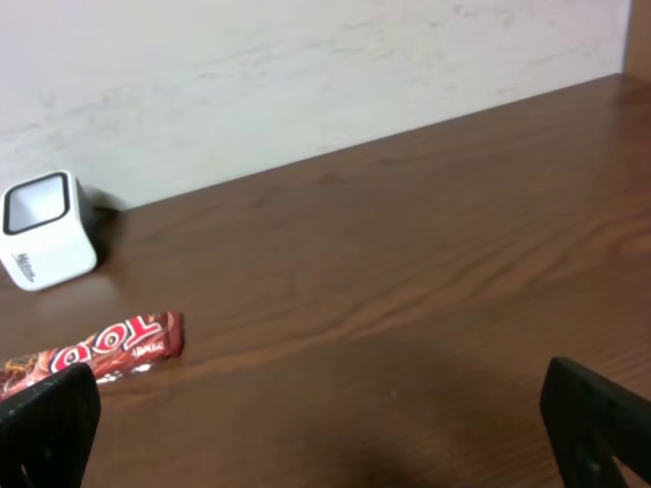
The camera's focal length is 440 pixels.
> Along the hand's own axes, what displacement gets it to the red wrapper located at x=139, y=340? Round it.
left: 14 cm / down: 14 cm / forward: 20 cm
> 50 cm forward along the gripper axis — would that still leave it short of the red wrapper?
no
